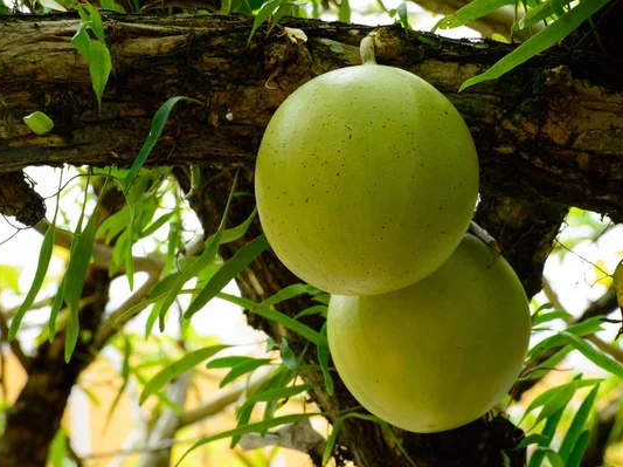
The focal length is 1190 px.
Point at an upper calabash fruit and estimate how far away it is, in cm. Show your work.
Location: (365, 180)
Edges: (323, 288), (407, 73)
Size in the image = sqrt((407 - 323)^2 + (288 - 73)^2) = 231 px
Physical size: about 16.4 cm
Distance from the camera = focal length * physical size / size in the image = 1190 * 16.4 / 231 = 84.5 cm
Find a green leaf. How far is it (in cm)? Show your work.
Location: (77, 281)
Edges: (66, 361), (95, 210)
Size in the image = sqrt((95 - 66)^2 + (361 - 210)^2) = 154 px
Physical size: about 12.8 cm
Distance from the camera = focal length * physical size / size in the image = 1190 * 12.8 / 154 = 98.9 cm
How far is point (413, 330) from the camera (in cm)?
96.2
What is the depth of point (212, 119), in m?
0.95
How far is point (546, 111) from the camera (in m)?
0.95
